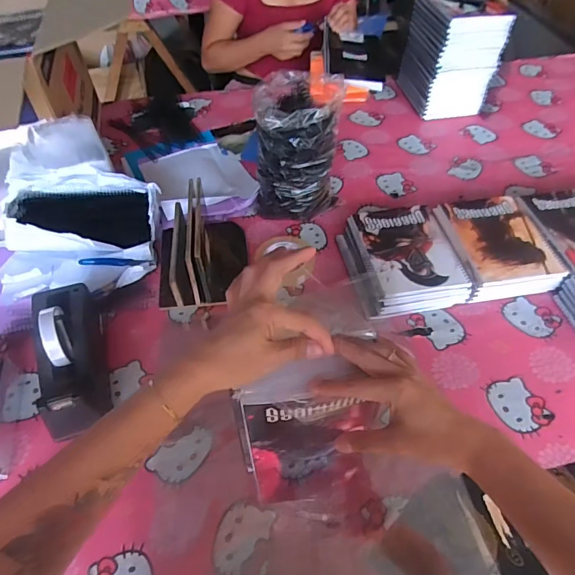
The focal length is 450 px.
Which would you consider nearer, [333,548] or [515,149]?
[333,548]

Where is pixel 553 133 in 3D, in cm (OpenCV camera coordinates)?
(65.3, -37.9, 109.7)

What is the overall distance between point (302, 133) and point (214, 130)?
0.478 m

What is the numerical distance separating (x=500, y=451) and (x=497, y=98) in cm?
111.8

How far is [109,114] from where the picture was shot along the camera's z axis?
1181mm

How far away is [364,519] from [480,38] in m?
1.039

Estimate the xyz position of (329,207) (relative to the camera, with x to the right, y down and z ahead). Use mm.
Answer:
(87, -164, 918)

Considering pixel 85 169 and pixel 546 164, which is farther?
pixel 546 164

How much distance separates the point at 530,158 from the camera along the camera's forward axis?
1.014m

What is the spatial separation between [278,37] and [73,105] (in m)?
0.585

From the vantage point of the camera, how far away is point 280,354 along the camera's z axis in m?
0.405

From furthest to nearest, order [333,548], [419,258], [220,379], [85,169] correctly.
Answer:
[85,169] > [419,258] > [333,548] > [220,379]

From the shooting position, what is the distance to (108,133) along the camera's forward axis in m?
1.124

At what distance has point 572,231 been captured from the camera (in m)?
0.800

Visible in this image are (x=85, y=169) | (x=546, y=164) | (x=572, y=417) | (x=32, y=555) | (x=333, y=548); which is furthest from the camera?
(x=546, y=164)

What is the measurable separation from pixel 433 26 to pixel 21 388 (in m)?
1.129

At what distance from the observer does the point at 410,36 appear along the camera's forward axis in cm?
114.9

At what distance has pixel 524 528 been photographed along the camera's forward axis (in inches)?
14.07

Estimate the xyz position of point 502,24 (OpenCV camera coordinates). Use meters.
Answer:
(0.484, -0.593, 1.009)

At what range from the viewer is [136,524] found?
0.538m

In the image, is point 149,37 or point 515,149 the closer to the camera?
point 515,149

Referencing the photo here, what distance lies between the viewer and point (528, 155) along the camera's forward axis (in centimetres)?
103.5

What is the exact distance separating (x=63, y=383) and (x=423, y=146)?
2.979 ft
